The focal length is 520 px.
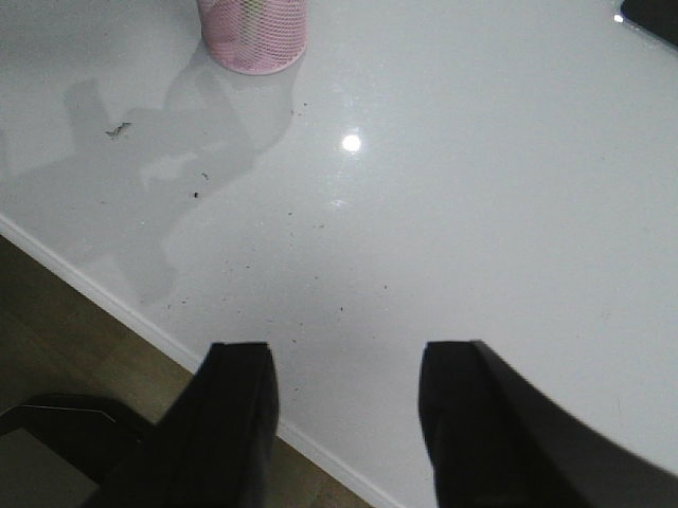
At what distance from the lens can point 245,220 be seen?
14.02 inches

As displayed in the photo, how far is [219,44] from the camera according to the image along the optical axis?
1.263 ft

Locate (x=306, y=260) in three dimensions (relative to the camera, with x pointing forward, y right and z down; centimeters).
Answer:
(34.9, -1.9, 1.3)

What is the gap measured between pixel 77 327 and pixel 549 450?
44.30 inches

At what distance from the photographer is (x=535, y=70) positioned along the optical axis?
425 millimetres

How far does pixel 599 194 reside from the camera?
387 millimetres

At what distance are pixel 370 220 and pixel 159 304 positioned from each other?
15.0 centimetres

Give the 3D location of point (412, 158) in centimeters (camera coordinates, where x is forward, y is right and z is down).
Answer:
(38.5, 5.7, -6.2)

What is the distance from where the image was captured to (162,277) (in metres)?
0.337

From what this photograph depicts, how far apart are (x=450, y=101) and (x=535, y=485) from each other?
368 mm

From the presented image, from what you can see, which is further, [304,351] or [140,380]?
[140,380]

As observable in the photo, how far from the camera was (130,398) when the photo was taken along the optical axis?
3.308ft

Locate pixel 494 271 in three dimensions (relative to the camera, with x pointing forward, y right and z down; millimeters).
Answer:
(357, 108, 20)

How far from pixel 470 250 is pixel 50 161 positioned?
11.62 inches

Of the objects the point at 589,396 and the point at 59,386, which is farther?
the point at 59,386

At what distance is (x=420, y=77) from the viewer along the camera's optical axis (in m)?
0.413

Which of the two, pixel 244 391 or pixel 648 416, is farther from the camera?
pixel 648 416

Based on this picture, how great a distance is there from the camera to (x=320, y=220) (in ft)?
1.184

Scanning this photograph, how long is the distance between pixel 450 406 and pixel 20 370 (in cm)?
113.6

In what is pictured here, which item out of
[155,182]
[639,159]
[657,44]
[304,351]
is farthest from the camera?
[657,44]

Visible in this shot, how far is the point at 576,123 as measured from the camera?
0.409 m

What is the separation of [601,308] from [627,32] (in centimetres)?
25.3

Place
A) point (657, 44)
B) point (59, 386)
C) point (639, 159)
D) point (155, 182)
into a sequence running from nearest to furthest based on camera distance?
point (155, 182)
point (639, 159)
point (657, 44)
point (59, 386)
